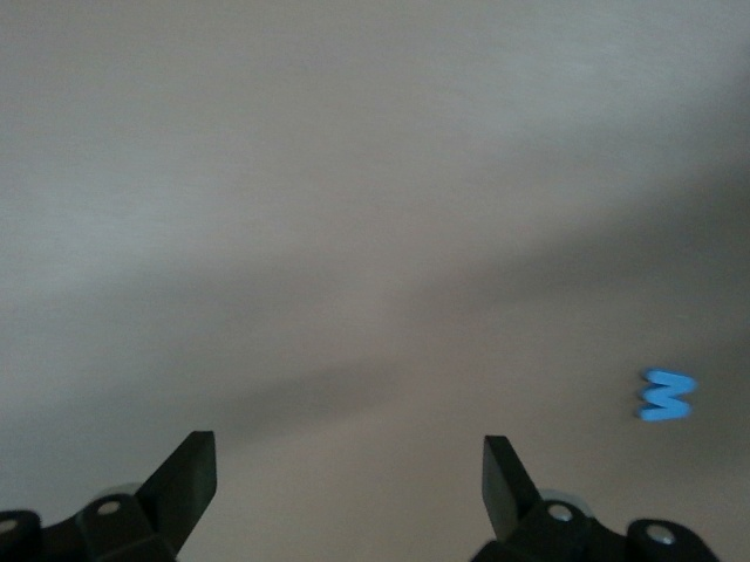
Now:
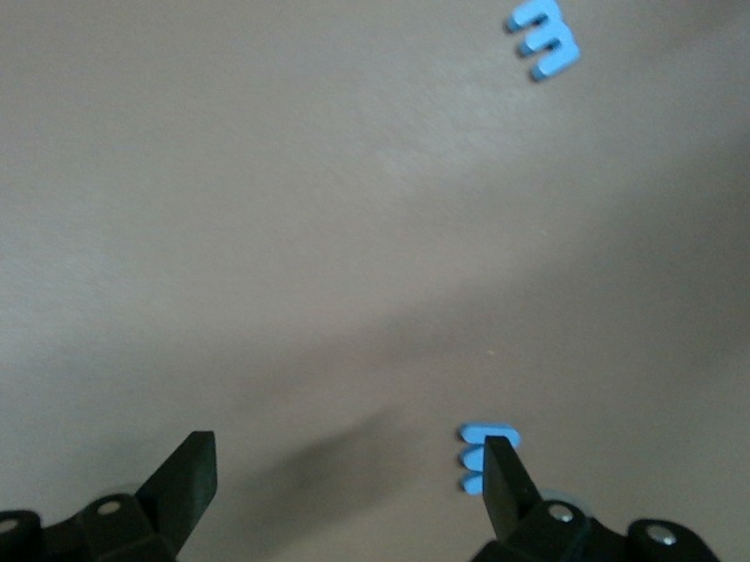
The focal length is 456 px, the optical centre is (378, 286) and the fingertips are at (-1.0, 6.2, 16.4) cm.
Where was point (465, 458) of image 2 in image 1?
[647, 393]
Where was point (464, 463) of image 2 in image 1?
[644, 397]
